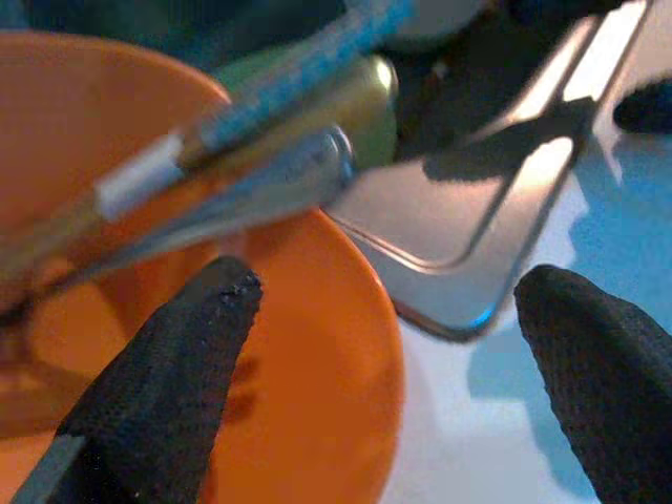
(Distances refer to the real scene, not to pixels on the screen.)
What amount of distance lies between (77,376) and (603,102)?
293 millimetres

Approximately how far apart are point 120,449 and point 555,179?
0.702 feet

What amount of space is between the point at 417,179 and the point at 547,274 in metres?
0.131

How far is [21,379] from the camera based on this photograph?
6.99 inches

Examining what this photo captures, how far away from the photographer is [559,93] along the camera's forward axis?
233 mm

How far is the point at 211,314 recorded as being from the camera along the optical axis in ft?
0.251

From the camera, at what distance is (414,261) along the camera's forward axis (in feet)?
0.637

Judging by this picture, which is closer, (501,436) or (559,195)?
(501,436)

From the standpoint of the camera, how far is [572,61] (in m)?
0.243

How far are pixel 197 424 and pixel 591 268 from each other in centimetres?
18.6

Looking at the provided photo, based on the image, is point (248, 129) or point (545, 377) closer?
point (545, 377)

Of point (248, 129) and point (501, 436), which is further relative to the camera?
point (501, 436)

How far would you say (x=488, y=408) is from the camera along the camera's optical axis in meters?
0.170

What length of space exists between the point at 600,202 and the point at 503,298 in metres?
0.074

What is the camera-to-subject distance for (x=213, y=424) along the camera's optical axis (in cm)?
7.5

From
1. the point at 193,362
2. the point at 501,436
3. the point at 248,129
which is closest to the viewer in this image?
the point at 193,362

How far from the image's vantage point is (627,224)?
7.99 inches

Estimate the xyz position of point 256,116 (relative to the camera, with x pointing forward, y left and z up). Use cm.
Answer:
(12.9, 2.5, 4.2)

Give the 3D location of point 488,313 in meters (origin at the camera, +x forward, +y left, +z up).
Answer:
(0.185, -0.065, -0.026)

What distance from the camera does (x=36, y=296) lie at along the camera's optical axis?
19.0 centimetres

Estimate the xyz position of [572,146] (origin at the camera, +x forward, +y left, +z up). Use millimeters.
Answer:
(219, -122, 56)

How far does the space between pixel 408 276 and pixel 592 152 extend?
0.398ft

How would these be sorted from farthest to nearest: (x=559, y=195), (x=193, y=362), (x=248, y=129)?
(x=559, y=195) → (x=248, y=129) → (x=193, y=362)
